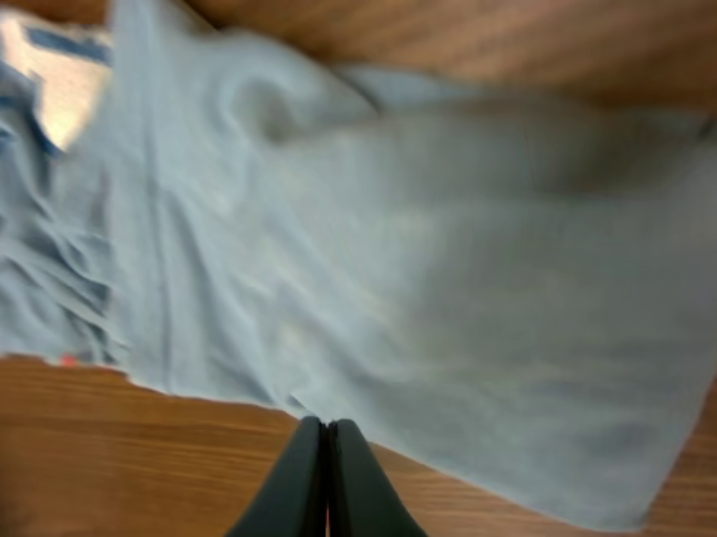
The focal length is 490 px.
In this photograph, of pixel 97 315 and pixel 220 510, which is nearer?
pixel 97 315

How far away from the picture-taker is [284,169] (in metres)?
0.180

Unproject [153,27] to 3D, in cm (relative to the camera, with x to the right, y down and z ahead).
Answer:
(-7.8, -9.1, 17.7)

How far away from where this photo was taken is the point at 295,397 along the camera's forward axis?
0.220 m

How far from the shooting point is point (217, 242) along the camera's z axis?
0.199 metres

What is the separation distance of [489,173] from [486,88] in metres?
0.026

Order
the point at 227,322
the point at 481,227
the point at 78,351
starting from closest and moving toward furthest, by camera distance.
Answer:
the point at 481,227
the point at 227,322
the point at 78,351

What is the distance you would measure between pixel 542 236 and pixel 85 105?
18.8 cm

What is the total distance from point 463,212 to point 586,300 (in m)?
0.049

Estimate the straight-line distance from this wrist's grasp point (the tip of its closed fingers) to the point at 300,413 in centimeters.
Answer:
13.5

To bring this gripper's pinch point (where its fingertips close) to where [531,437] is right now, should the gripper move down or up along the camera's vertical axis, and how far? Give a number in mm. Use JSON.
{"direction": "down", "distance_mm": 30}

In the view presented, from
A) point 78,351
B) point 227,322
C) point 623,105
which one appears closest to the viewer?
point 623,105

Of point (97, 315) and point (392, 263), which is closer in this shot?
point (392, 263)

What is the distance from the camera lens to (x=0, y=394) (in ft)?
1.042

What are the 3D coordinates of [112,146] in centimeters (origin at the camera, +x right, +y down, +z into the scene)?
(-10.5, -5.2, 19.9)

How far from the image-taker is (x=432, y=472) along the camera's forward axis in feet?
0.705

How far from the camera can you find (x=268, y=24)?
0.169 m

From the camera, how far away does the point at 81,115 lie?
19.7 cm

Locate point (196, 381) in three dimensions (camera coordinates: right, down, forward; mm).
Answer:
(-80, 55, 233)

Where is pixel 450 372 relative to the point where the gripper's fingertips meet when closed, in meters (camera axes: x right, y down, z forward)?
(0.041, 0.005, 0.093)

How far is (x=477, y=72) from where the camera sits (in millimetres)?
154

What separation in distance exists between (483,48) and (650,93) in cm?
4.9

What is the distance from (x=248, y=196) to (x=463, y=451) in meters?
0.135

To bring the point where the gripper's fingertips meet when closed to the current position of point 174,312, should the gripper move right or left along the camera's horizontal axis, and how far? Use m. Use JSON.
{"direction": "left", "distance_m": 0.078}

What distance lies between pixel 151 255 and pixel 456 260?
5.14 inches

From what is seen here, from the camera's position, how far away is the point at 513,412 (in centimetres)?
18.7

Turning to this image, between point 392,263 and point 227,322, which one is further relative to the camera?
point 227,322
